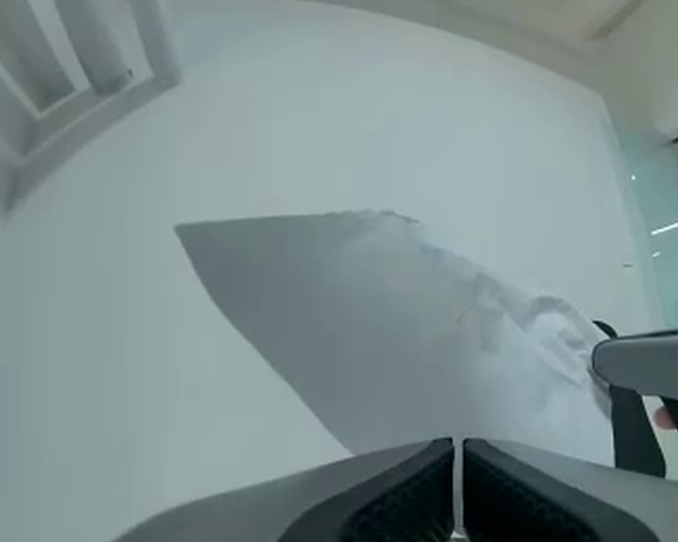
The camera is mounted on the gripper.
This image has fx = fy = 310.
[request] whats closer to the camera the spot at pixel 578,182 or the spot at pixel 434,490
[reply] The spot at pixel 434,490
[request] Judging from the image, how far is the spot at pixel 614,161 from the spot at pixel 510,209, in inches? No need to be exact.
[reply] 33 in
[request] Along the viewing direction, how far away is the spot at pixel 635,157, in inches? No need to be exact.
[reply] 46 in
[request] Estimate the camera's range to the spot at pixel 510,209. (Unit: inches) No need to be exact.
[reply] 39 in
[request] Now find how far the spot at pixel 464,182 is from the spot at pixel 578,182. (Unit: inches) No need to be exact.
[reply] 24 in
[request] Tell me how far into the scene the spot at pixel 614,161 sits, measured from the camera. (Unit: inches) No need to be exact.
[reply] 45 in
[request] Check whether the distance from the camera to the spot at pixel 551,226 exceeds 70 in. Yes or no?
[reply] No
